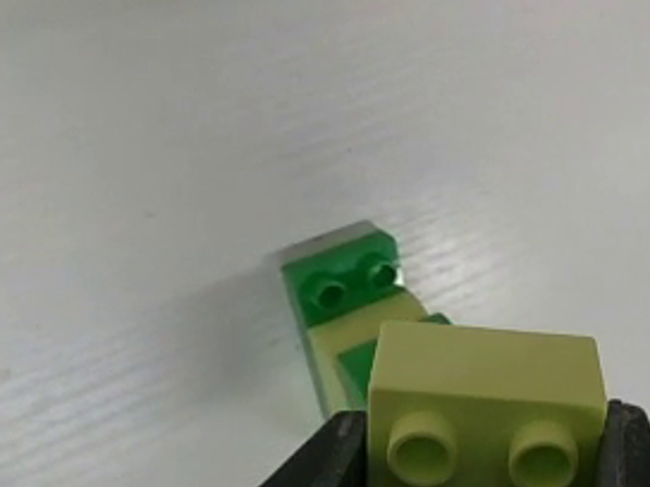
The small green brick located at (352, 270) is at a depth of 25.8 cm.
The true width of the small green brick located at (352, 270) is 2.3 cm.
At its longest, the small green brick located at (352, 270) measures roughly 3.2 cm.
